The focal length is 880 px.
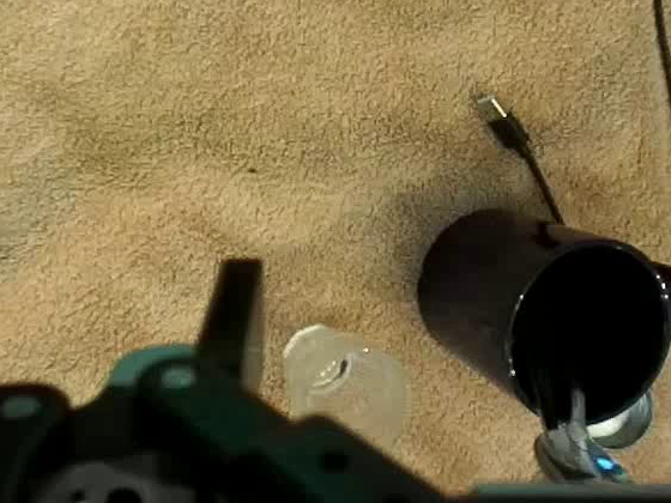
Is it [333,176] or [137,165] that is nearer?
[137,165]

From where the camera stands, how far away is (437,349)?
0.46 metres

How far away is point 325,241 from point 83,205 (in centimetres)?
11.5

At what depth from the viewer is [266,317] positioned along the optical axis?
16.76 inches

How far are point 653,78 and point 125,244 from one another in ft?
0.94

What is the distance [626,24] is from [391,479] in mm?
418

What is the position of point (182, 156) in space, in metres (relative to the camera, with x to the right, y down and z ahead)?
(-0.070, -0.044, 0.400)

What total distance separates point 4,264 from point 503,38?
261 mm

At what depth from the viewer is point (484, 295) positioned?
15.16 inches

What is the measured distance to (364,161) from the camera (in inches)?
16.78

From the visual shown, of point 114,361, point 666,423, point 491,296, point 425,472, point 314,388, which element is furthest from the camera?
point 666,423

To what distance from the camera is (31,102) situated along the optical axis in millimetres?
377

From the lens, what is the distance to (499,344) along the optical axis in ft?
1.21

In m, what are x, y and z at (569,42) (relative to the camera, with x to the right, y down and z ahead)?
(0.120, -0.108, 0.448)

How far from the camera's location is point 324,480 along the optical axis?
0.09 meters

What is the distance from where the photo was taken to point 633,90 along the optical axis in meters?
0.46

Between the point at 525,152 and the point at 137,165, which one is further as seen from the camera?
the point at 525,152

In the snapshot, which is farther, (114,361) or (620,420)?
(620,420)

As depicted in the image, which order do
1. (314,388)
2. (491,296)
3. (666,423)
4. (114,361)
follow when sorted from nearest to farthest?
1. (491,296)
2. (114,361)
3. (314,388)
4. (666,423)

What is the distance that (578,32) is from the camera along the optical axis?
1.470 ft

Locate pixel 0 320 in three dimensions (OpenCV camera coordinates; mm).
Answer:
(-147, 30, 389)

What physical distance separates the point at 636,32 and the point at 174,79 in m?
0.24

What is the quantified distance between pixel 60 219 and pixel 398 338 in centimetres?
17.5
